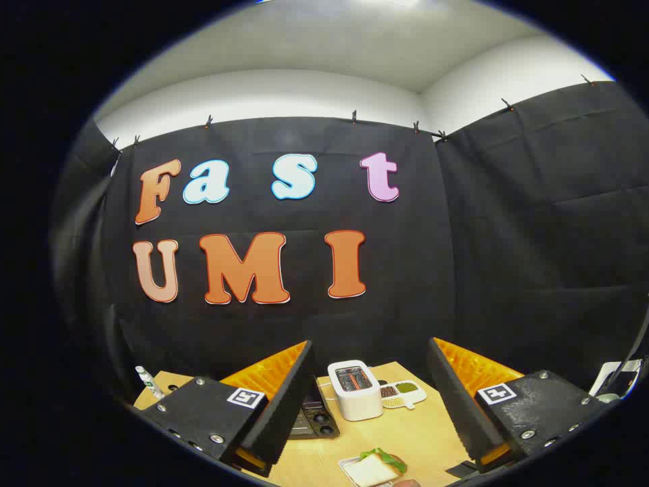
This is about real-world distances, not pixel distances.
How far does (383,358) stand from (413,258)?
52.3 centimetres

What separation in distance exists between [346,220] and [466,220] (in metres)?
0.554

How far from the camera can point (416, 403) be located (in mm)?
447

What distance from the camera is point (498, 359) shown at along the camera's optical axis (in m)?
0.601

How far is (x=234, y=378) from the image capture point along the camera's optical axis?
0.289ft

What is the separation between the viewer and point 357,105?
3.723 feet

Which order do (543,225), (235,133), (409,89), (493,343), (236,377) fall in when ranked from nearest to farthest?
(236,377) → (543,225) → (493,343) → (235,133) → (409,89)

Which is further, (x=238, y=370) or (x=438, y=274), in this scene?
(x=438, y=274)

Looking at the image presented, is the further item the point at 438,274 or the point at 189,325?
the point at 438,274

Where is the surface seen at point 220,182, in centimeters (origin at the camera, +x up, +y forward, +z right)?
(28.5, 82.1, -44.5)

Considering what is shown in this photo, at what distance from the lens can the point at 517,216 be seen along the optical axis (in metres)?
0.610

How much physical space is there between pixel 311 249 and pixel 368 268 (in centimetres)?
23.7

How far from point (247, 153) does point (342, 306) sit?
82.8 centimetres

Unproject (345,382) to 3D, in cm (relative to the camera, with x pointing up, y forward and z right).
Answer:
(-41.1, 46.7, 3.5)

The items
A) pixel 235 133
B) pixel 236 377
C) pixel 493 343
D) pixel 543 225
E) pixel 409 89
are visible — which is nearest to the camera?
pixel 236 377

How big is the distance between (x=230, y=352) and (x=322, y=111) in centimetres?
145.5

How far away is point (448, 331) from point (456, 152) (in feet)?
3.375

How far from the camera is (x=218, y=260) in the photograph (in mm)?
775

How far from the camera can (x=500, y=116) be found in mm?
599

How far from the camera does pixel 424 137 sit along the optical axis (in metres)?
0.985

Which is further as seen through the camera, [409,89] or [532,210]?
[409,89]

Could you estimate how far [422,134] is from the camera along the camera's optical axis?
0.986 metres

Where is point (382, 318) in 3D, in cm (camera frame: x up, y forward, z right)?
(-35.2, 82.9, 22.5)
